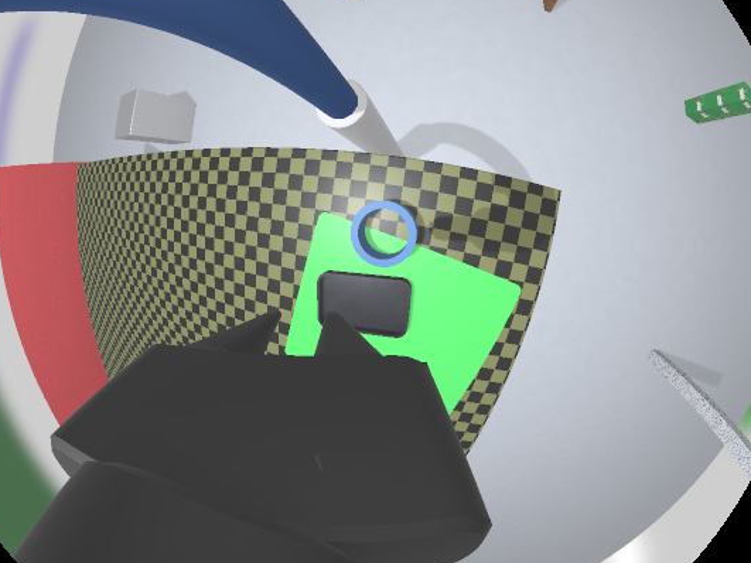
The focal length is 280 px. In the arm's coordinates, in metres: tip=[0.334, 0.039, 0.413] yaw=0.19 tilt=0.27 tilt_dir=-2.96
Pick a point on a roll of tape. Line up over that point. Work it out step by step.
Roll of tape: pixel (362, 239)
Going straight down, the gripper lands at: (390, 236)
Offset right in the image ≈ -0.041 m
Offset up in the image ≈ -0.003 m
Image right, in the arm's axes = (cos(yaw), sin(yaw)) = (cos(0.19), sin(0.19)) = (0.982, 0.189)
Image up, in the arm's axes = (-sin(yaw), cos(yaw)) = (-0.189, 0.982)
Move = offset right * image right + offset up * image up = -0.041 * (0.982, 0.189) + (-0.003) * (-0.189, 0.982) = (-0.040, -0.011) m
New position = tip + move = (0.334, 0.039) + (-0.040, -0.011) = (0.294, 0.028) m
Length of the move = sqrt((-0.040)^2 + (-0.011)^2) = 0.041 m
Lined up before the move (within 0.02 m)? 0.041 >= 0.02, so no
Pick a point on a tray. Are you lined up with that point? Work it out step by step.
Tray: pixel (367, 302)
Going straight down, the gripper lands at: (390, 236)
Offset right in the image ≈ -0.040 m
Offset up in the image ≈ -0.117 m
Image right, in the arm's axes = (cos(yaw), sin(yaw)) = (cos(0.19), sin(0.19)) = (0.982, 0.189)
Image up, in the arm's axes = (-sin(yaw), cos(yaw)) = (-0.189, 0.982)
Move = offset right * image right + offset up * image up = -0.040 * (0.982, 0.189) + (-0.117) * (-0.189, 0.982) = (-0.017, -0.122) m
New position = tip + move = (0.334, 0.039) + (-0.017, -0.122) = (0.317, -0.083) m
Length of the move = sqrt((-0.017)^2 + (-0.122)^2) = 0.123 m
Lined up (within 0.02 m)? 0.123 >= 0.02, so no
